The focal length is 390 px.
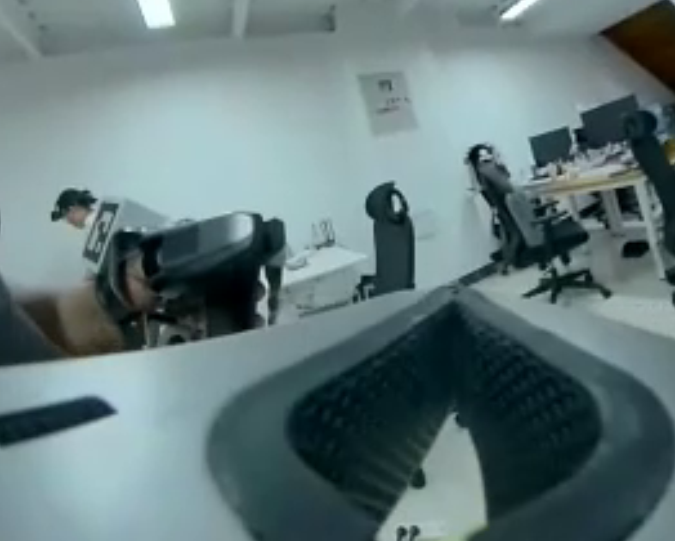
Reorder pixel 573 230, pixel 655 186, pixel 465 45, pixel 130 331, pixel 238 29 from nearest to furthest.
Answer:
pixel 130 331, pixel 655 186, pixel 573 230, pixel 238 29, pixel 465 45

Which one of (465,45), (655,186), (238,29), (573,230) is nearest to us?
(655,186)

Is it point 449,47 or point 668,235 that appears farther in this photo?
point 449,47

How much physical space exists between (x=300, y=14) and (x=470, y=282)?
3.143 m

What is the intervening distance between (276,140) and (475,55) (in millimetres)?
2364

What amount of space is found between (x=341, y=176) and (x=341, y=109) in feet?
2.021

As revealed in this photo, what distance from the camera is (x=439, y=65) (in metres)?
3.497

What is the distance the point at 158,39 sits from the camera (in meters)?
2.989

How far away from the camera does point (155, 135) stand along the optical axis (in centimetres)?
310.2

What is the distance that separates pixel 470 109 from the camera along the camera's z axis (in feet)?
11.902

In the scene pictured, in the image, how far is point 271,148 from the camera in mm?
3290

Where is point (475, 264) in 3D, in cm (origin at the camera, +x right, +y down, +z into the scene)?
(135.1, -1.1, 384.7)

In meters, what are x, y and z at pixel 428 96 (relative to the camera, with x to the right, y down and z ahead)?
(0.860, -1.674, 3.494)

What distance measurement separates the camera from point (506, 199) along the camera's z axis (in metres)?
2.394

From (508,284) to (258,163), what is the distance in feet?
7.948

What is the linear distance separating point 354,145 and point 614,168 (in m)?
2.229

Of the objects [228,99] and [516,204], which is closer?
[516,204]

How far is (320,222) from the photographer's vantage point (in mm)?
3421

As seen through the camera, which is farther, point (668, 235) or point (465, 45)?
point (465, 45)

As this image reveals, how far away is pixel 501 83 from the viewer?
3710 mm

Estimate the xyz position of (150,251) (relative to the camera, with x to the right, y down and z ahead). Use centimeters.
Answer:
(-13.5, -0.7, 29.3)

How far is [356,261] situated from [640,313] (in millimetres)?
1736

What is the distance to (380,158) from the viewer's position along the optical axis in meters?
3.451
